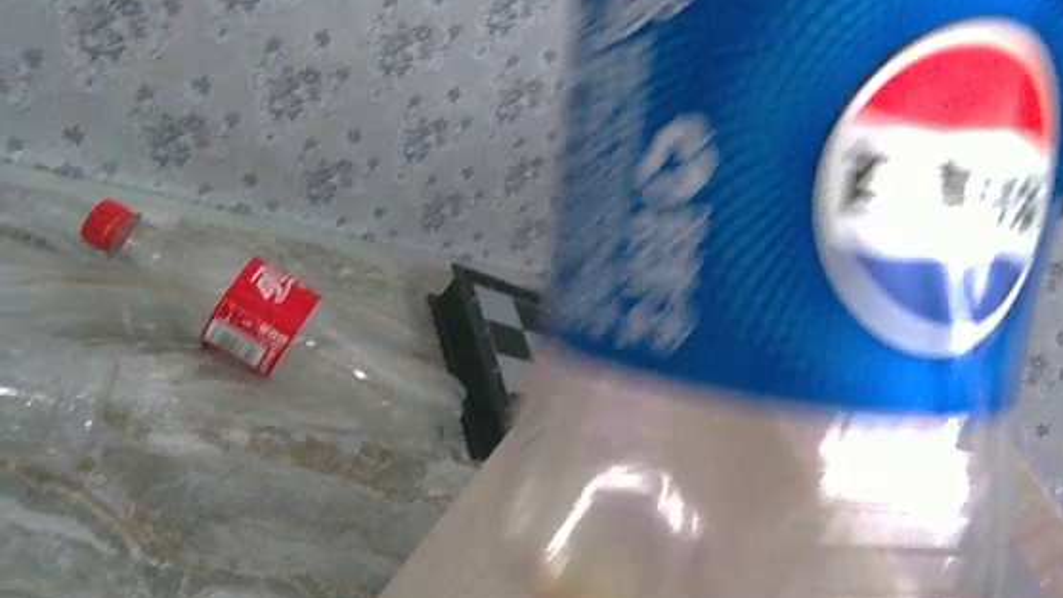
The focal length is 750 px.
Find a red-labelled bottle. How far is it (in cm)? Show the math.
Position in the image: (260, 314)
Edge pixels: (241, 364), (288, 274)
Apparent size = √((288 − 241)² + (364 − 274)²) = 102 px
Real size ≈ 6.3 cm
Distance from the camera = focal length × real size ÷ apparent size = 750 × 6.3 ÷ 102 = 46.3 cm
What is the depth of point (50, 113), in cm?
47.0
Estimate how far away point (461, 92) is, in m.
0.61
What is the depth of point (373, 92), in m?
0.57
